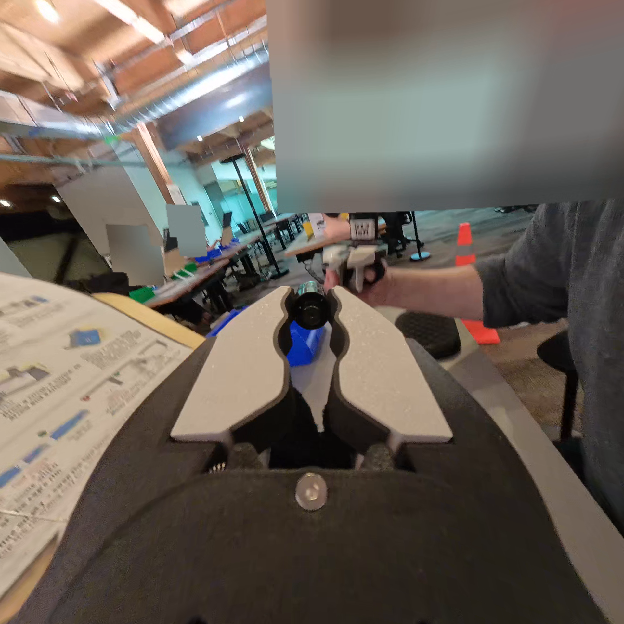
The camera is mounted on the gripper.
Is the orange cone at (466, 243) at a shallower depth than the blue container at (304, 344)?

no

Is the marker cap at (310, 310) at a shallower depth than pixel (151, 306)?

yes

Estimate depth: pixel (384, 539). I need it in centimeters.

4.3 centimeters

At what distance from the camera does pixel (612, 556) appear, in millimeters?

226 millimeters

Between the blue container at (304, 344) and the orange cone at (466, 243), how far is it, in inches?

50.5 inches

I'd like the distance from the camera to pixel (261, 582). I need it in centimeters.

3.9 centimeters

